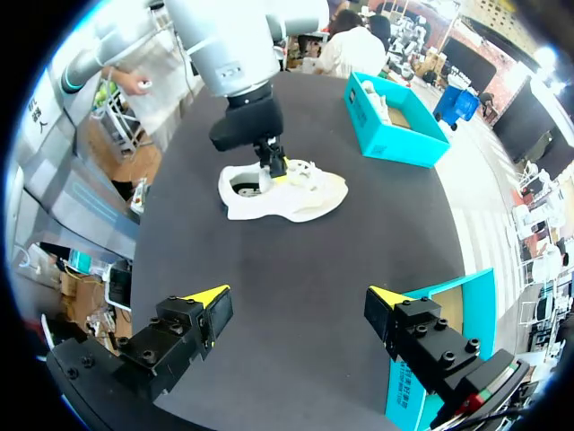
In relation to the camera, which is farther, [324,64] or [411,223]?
[324,64]

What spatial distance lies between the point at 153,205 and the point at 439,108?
12.094ft

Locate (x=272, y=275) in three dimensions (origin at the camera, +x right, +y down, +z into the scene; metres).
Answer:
(-0.058, 0.114, 0.384)

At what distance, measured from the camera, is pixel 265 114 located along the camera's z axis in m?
0.213

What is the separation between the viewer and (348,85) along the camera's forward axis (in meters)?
0.599

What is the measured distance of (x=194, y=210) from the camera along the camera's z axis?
0.419 m

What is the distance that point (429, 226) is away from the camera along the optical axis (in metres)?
0.472

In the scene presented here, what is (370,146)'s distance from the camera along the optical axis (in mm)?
497

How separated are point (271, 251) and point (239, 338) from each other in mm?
204

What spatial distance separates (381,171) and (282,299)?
0.452 meters

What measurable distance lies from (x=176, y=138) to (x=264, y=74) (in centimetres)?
53.4

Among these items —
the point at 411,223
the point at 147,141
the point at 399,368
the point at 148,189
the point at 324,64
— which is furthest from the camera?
the point at 147,141

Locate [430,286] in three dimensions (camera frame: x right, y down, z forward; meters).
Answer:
(0.350, 0.177, 0.396)

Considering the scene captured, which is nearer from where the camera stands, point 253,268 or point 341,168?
point 253,268

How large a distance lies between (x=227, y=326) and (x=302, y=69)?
266.7cm

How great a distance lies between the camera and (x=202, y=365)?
0.925 feet

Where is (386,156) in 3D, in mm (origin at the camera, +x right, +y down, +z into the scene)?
(275, -204, 534)

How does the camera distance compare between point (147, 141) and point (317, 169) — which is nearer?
point (317, 169)

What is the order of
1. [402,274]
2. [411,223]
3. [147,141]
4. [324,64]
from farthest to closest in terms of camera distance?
[147,141] > [324,64] > [411,223] > [402,274]

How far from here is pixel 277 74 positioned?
28.07 inches

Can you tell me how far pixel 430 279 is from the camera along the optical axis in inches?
16.15

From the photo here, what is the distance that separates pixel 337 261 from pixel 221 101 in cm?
71.4

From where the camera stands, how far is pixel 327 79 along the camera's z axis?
2.420ft
